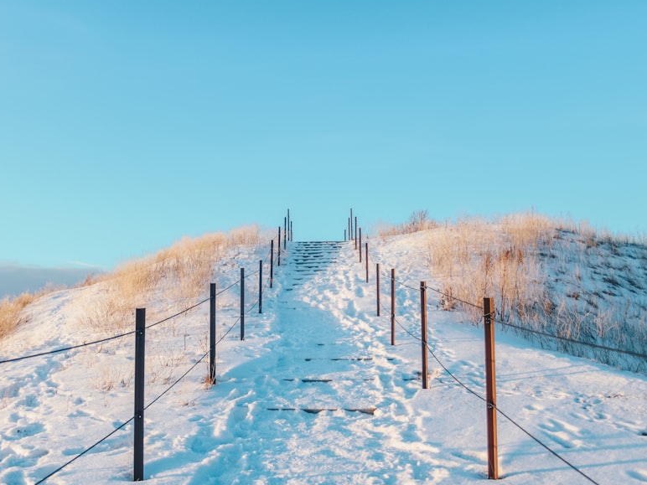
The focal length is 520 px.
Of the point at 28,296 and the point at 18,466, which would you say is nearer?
the point at 18,466

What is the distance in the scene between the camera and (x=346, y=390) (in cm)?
693

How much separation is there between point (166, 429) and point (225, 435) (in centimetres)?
61

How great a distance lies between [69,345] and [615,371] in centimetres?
948

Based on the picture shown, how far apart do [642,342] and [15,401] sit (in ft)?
36.3

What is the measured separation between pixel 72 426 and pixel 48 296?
43.9ft

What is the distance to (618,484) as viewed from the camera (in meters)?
3.77

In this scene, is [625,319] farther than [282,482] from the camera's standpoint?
Yes

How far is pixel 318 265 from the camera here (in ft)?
59.6

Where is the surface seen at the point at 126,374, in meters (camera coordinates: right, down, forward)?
(-2.77, 1.87, 7.25)

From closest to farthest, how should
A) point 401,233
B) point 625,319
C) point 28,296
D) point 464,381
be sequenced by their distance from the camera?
point 464,381
point 625,319
point 28,296
point 401,233

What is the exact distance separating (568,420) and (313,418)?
2.71 metres

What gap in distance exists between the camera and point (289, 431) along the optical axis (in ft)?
17.8

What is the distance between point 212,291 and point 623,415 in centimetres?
520

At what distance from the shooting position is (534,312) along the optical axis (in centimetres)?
1116

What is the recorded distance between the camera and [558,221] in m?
17.9

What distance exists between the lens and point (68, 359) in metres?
8.58

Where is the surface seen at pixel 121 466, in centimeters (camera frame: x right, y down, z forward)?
(-167, 186, 423)

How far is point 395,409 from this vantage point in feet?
20.0

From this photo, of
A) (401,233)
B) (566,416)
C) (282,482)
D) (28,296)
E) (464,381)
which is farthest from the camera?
(401,233)

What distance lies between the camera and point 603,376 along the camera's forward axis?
705 cm

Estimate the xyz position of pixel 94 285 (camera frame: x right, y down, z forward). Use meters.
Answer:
(-7.69, 1.45, 17.32)

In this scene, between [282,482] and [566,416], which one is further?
[566,416]
